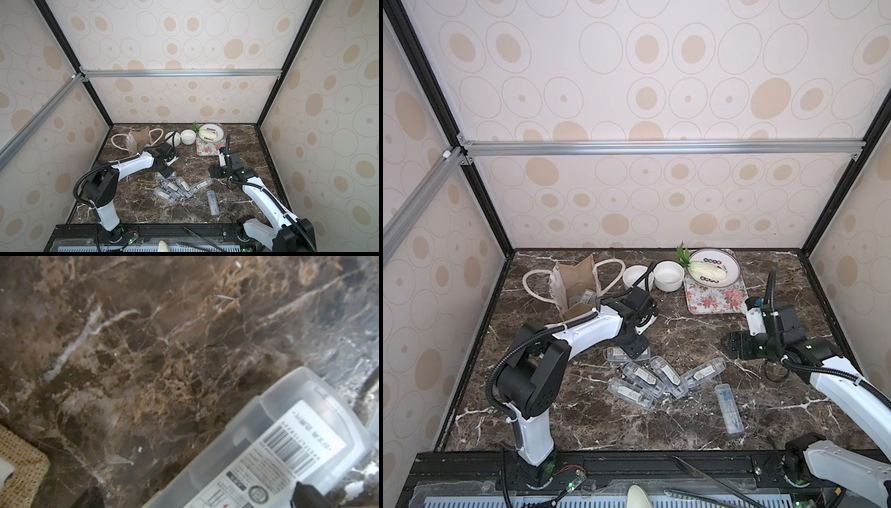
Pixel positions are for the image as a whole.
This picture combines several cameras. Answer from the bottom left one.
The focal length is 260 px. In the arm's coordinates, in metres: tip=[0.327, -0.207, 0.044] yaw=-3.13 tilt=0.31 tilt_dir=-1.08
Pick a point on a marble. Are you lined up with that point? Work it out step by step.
Marble: at (192, 266)
Where the gripper would land: (204, 473)
Error right in the image ~ -0.007 m
Error up in the image ~ 0.081 m
Image right, in the arm's axes = (cos(yaw), sin(yaw)) = (cos(-3.13), sin(-3.13)) = (-1.000, -0.012)
Image up, in the arm's axes = (-sin(yaw), cos(yaw)) = (0.012, -1.000)
Move = error right * image right + error up * image up = -0.007 * (-1.000, -0.012) + 0.081 * (0.012, -1.000) = (0.008, -0.081) m
Goal = tip + move = (0.327, -0.207) + (0.008, -0.081) = (0.335, -0.288) m
Length of the move = sqrt(0.008**2 + (-0.081)**2) = 0.081 m
Lined up (within 0.02 m)? 0.081 >= 0.02, so no
